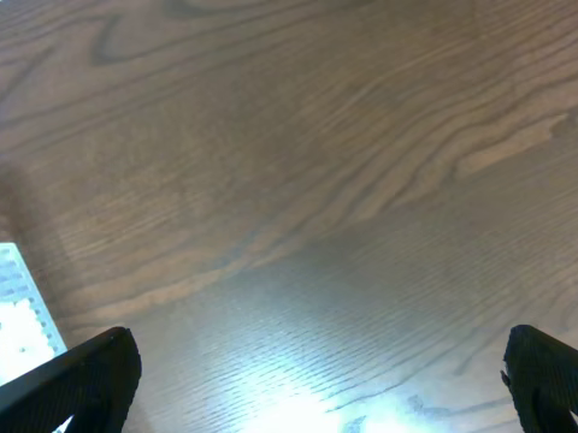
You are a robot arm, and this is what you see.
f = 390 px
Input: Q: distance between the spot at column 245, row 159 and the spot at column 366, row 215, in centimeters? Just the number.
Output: 13.3
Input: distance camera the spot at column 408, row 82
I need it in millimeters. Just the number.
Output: 372
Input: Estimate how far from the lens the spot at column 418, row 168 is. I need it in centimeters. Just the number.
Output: 37.4
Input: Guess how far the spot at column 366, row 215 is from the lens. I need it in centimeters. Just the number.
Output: 38.1
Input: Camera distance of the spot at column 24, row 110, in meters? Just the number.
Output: 0.418
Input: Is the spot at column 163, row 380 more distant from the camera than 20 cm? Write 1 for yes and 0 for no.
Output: 1
